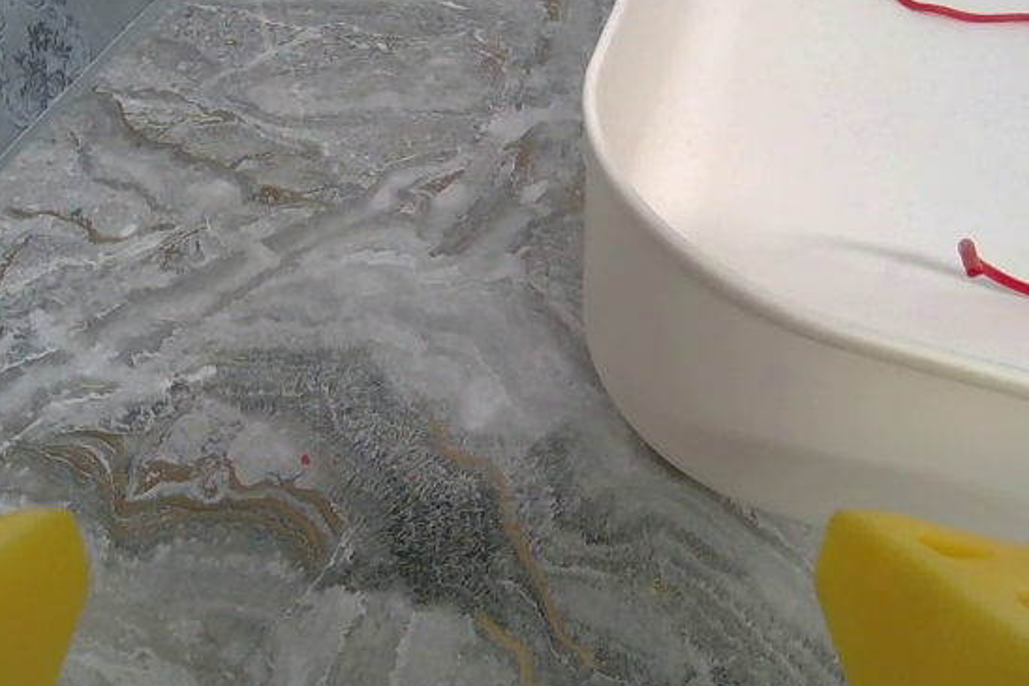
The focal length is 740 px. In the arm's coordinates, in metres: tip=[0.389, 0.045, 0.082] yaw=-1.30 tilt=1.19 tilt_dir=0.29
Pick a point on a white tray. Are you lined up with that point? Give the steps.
White tray: at (800, 138)
Going straight down, the gripper lands at: (462, 684)
Offset right in the picture ≈ 0.109 m
Offset up in the picture ≈ 0.150 m
Picture right, in the arm's axes = (cos(yaw), sin(yaw)) = (cos(-1.30), sin(-1.30)) = (0.267, -0.964)
Picture up, in the arm's axes = (-sin(yaw), cos(yaw)) = (0.964, 0.267)
Move = offset right × picture right + offset up × picture up = 0.109 × (0.267, -0.964) + 0.150 × (0.964, 0.267) = (0.174, -0.065) m
Target = tip + move = (0.389, 0.045) + (0.174, -0.065) = (0.563, -0.020) m
Distance to move = √(0.174² + (-0.065)²) = 0.186 m
Lined up (within 0.02 m)? 0.186 ≥ 0.02, so no
